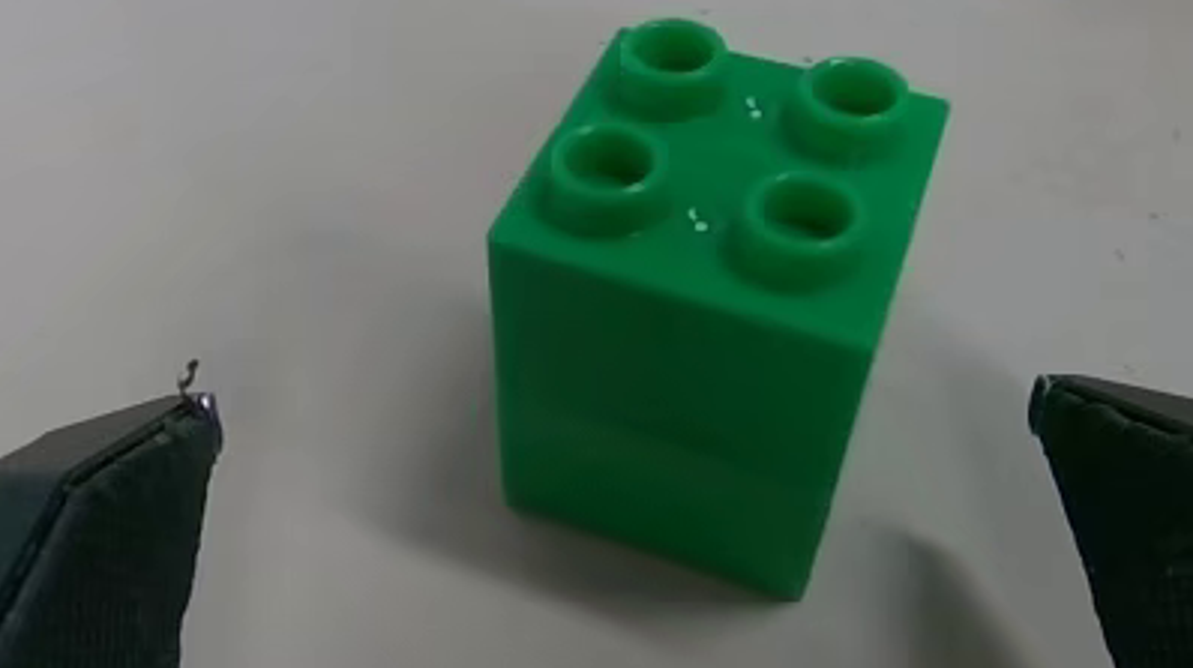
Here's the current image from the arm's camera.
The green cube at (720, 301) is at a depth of 8.9 cm.
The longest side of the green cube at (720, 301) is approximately 4.6 cm.
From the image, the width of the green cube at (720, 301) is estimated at 3.1 cm.
